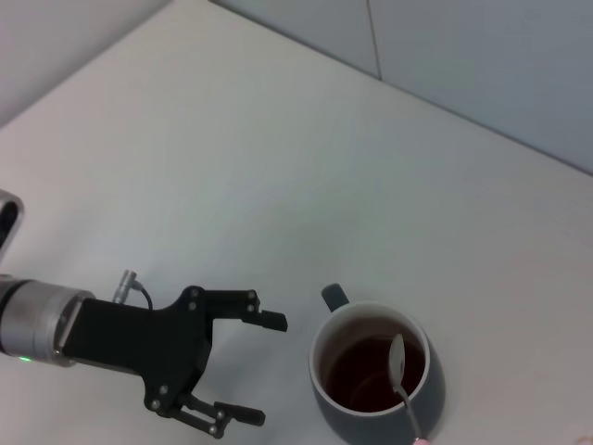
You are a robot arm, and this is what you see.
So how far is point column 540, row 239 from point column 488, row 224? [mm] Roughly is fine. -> 43 millimeters
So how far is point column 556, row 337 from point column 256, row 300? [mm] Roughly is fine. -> 230 millimeters
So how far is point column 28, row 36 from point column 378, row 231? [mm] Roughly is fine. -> 523 millimeters
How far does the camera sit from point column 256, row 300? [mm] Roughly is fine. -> 390 millimeters
